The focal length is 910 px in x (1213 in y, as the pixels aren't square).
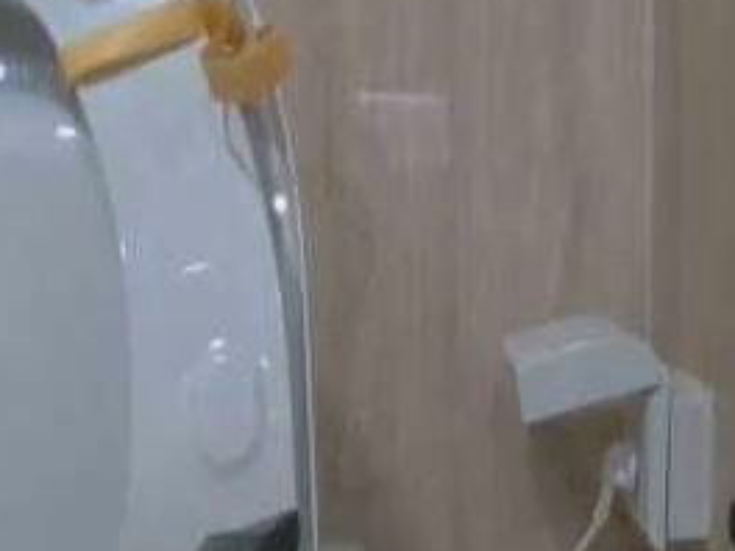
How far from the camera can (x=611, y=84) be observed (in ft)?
2.590

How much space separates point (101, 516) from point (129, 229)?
0.122 m

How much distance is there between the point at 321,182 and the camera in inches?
30.97

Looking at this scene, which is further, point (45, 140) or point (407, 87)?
point (407, 87)

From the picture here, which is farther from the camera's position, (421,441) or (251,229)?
(421,441)

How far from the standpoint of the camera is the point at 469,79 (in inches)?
31.09

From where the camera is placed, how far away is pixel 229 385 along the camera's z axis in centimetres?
45.1

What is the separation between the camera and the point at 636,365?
656 millimetres

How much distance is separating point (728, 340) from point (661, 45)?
22.0cm

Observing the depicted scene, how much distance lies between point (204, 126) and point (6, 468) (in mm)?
179

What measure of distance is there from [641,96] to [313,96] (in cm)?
29.3

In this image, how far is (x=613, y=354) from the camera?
2.162 feet

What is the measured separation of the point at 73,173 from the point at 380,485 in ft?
1.158

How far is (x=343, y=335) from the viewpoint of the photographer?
0.785 m

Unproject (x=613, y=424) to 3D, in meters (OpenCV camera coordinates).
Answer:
(0.218, 0.098, 0.771)

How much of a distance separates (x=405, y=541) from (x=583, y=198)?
0.898 ft

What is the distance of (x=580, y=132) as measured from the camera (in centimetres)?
78.8

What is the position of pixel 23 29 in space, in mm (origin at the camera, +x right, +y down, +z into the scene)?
(-190, -104, 531)

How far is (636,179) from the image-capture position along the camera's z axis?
0.786 meters

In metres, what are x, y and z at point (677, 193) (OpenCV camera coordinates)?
(0.282, -0.056, 0.784)

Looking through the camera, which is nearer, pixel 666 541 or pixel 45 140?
pixel 45 140
